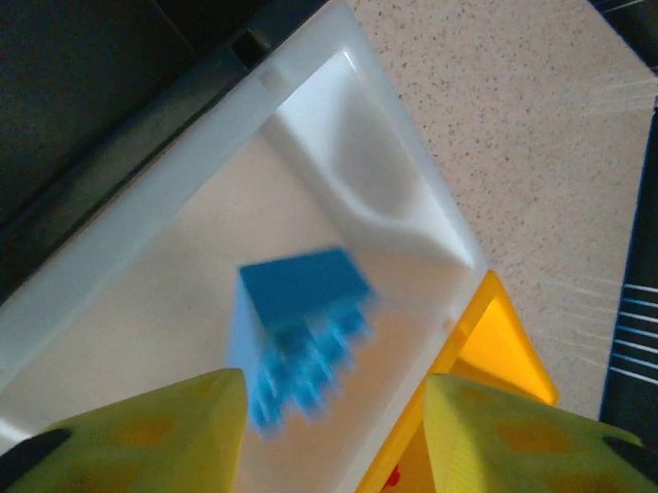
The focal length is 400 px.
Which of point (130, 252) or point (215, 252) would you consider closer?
point (130, 252)

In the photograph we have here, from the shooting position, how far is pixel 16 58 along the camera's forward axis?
128 mm

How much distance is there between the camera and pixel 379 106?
125 millimetres

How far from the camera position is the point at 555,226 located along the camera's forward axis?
1.203 feet

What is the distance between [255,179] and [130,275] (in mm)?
66

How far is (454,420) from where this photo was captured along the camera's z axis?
2.80 inches

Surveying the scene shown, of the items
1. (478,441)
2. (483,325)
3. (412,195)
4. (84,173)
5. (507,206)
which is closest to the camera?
(478,441)

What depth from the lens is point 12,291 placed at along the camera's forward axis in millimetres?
76

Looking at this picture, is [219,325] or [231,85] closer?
[231,85]

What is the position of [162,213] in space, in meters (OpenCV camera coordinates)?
(-0.037, -0.007, 0.088)

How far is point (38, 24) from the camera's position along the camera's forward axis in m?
0.130

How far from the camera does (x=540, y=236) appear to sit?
352mm

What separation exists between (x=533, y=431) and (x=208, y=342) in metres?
0.142

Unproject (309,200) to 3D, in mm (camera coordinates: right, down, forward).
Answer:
(-9, -22, 196)

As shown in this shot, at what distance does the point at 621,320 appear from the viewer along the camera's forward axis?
1.692 feet

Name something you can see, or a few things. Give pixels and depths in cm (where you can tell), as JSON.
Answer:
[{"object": "blue lego", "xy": [304, 330]}, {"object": "white bin", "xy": [400, 205], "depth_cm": 15.9}]

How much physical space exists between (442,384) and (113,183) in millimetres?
80
